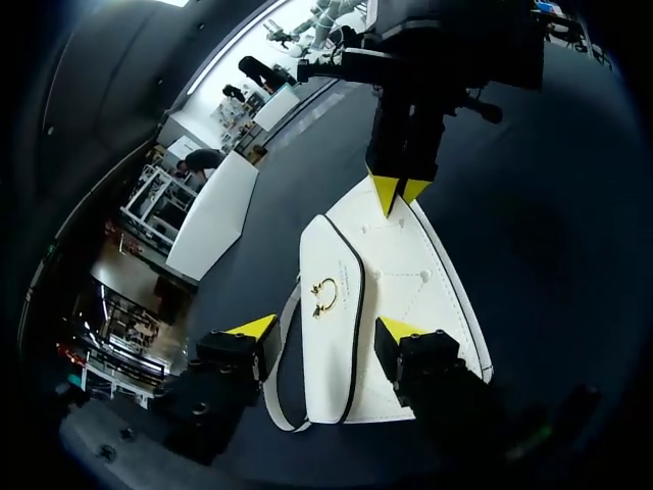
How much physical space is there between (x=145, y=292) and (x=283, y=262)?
4.465 meters

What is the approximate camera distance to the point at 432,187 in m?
0.218

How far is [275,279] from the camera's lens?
13.38 inches

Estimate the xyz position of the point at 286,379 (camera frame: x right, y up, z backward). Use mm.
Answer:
(-48, -164, -221)

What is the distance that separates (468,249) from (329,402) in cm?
16.7

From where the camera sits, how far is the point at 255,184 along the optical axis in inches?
29.46

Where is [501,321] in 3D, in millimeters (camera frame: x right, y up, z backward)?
(130, -58, -113)

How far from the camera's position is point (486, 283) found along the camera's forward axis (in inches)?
5.35

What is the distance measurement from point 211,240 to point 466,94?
632 millimetres

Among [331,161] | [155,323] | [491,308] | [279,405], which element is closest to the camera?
[491,308]

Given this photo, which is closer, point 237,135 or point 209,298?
point 209,298

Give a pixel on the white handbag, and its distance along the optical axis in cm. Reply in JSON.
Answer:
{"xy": [408, 277], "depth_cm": 13.2}

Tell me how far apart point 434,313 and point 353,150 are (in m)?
0.345

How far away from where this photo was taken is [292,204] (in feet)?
1.426

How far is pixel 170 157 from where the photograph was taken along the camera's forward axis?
3.744 metres

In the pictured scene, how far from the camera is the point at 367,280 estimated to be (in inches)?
6.14

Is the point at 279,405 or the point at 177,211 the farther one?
the point at 177,211

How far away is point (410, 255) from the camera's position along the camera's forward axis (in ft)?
0.450
